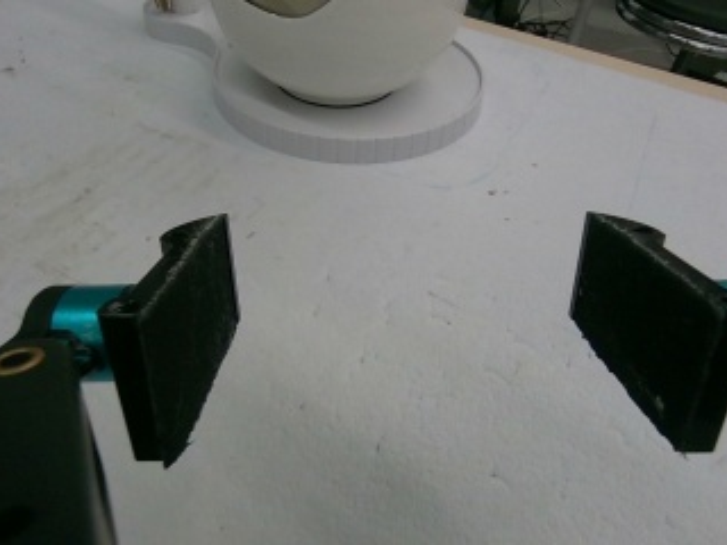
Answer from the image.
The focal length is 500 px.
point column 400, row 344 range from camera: 0.187 m
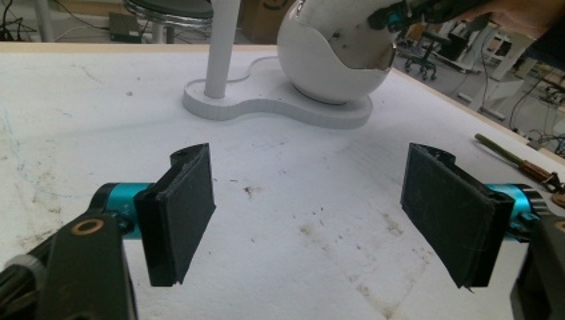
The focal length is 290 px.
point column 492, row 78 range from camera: 2.868 m
